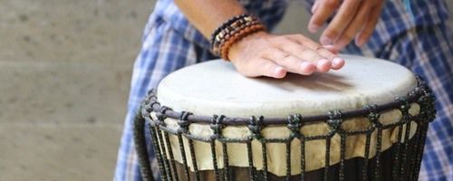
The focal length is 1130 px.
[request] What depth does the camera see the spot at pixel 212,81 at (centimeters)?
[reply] 146.2 centimeters
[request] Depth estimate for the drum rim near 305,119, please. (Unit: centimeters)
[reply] 133.4 centimeters
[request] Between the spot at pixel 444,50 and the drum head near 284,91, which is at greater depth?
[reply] the spot at pixel 444,50
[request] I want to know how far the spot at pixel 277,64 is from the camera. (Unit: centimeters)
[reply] 144.1 centimeters
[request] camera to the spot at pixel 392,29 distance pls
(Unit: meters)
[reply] 1.871 meters
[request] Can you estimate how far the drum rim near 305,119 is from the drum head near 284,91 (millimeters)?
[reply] 63 millimeters
